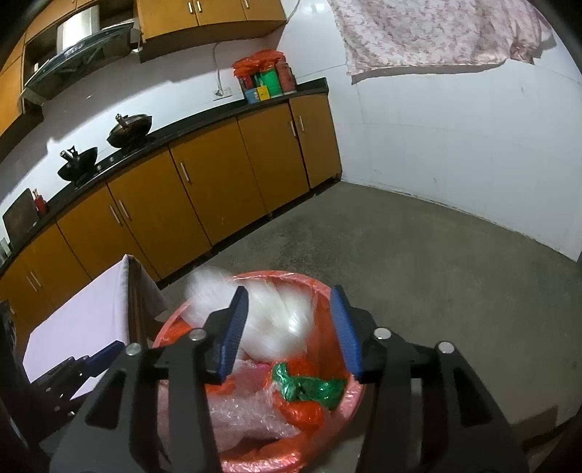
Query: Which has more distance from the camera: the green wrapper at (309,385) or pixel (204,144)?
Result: Pixel (204,144).
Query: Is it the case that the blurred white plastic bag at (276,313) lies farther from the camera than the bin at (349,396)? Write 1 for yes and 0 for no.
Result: 1
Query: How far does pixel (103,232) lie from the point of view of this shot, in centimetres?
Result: 86.6 cm.
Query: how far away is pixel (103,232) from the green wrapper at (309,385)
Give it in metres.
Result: 1.202 m.
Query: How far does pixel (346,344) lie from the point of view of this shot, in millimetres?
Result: 87 mm.
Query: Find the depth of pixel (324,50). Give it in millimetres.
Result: 1145 mm.
